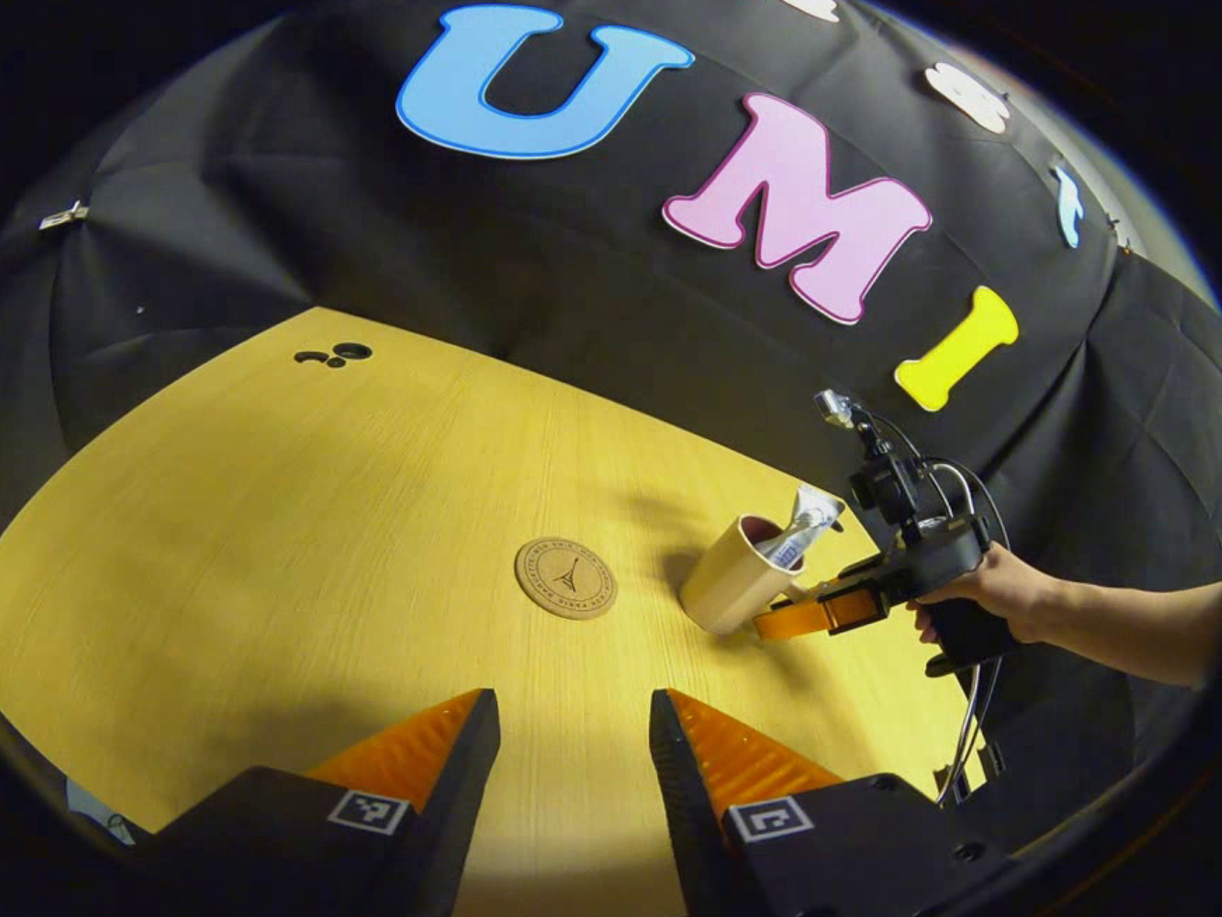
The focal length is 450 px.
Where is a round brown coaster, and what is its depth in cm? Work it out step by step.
Location: (564, 574)
Edge pixels: (517, 554), (613, 602)
Size in pixels = sqrt((613 - 517)**2 + (602 - 554)**2) = 107 px
Physical size ~ 9.2 cm
Distance = focal length * physical size / size in pixels = 450 * 9.2 / 107 = 38.7 cm
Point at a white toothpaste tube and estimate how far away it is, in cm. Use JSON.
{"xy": [819, 506], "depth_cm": 31.6}
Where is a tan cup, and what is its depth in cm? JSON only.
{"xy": [737, 581], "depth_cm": 35.6}
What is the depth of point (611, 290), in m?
0.554
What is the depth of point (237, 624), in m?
0.199
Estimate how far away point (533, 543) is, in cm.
37.9
